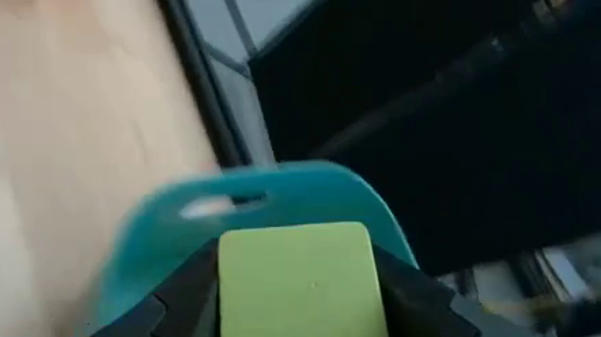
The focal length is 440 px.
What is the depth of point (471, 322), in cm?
6.5
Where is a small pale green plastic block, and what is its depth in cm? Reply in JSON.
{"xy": [303, 325], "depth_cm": 8.0}
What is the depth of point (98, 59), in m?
0.337
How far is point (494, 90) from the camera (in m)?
1.076
